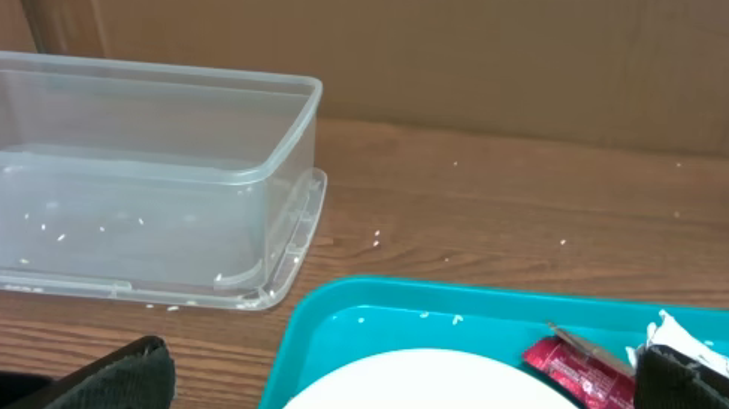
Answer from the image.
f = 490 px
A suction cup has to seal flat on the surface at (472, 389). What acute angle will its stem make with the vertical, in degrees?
28°
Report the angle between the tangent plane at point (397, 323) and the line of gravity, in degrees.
89°
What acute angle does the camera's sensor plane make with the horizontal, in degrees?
57°
